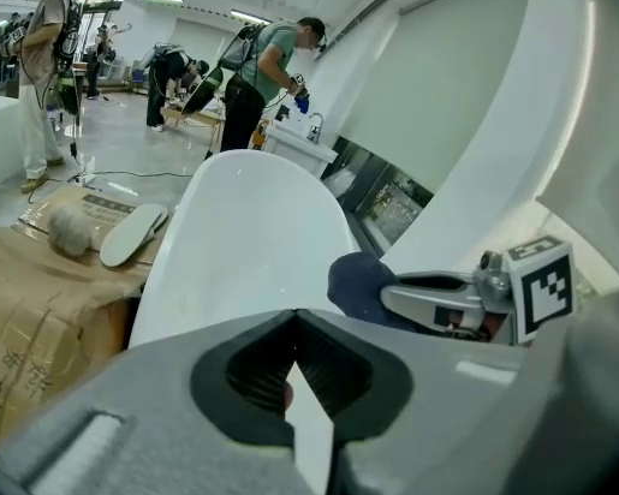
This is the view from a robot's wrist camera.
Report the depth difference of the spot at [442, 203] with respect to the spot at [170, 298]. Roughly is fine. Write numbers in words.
one hundred twenty-seven millimetres
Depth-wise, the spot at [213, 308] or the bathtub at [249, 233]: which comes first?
the spot at [213, 308]
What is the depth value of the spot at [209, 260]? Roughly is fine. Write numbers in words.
seven hundred eighty-six millimetres
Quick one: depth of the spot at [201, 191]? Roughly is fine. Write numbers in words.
five hundred fifty-six millimetres
